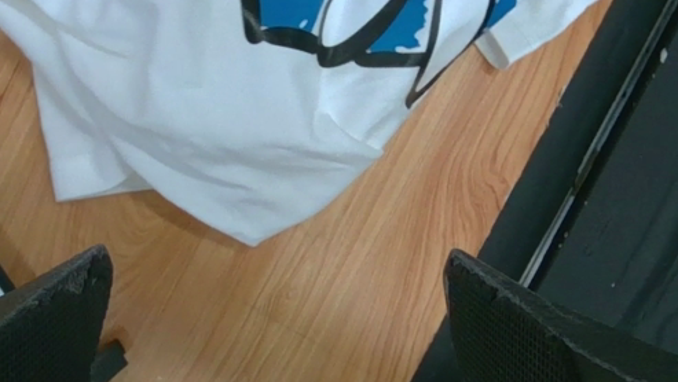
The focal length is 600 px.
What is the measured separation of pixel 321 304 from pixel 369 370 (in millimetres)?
45

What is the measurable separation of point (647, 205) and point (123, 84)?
0.938 feet

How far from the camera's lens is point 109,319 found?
0.956 ft

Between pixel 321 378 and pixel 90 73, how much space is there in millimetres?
193

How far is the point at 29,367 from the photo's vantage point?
0.096 meters

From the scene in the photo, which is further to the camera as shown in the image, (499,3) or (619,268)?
(619,268)

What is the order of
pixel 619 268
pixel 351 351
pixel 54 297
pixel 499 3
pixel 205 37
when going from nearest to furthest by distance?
pixel 54 297 < pixel 205 37 < pixel 499 3 < pixel 351 351 < pixel 619 268

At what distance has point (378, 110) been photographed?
9.85 inches

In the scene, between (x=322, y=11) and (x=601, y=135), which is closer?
(x=322, y=11)

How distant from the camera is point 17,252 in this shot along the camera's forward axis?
280 mm

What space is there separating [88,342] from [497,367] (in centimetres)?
8.6

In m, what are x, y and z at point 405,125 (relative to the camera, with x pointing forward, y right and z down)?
(0.317, 0.034, -0.034)

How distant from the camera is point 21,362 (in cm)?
9.3

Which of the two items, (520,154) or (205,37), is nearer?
(205,37)

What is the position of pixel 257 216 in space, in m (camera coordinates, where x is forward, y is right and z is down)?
(0.269, -0.038, 0.012)

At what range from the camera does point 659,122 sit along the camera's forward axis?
0.345 metres

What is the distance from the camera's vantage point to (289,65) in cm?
24.4

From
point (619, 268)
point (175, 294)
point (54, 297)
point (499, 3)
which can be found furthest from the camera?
point (619, 268)

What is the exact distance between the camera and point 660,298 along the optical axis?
1.141 feet

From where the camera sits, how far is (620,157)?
34.3cm

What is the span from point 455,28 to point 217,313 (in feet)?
0.589

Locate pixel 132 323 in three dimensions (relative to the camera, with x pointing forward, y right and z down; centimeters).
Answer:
(29.4, -10.6, 6.8)

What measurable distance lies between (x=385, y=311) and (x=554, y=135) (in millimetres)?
134
